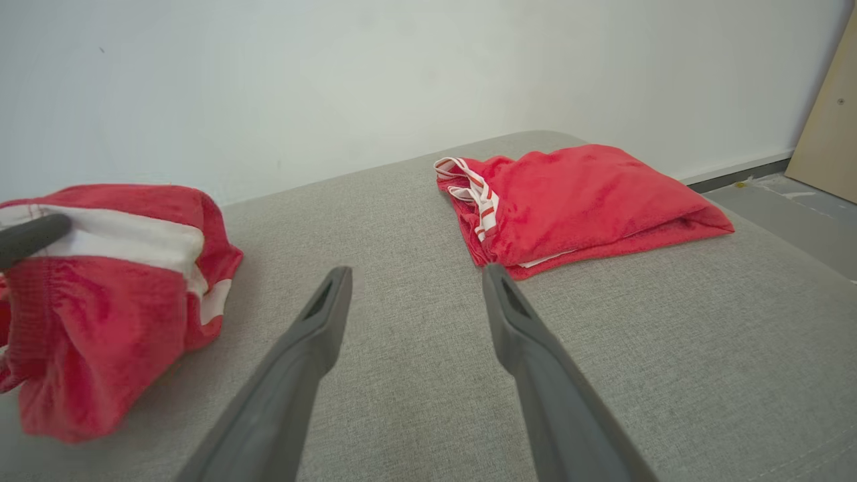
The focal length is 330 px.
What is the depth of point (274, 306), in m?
0.259
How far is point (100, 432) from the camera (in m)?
0.169
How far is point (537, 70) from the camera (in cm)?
61.5
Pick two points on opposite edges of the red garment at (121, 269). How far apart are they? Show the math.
Physical size ≈ 13.4 cm
Endpoints: (121, 185), (121, 418)
Size in the image = 418 - 185 = 233 px
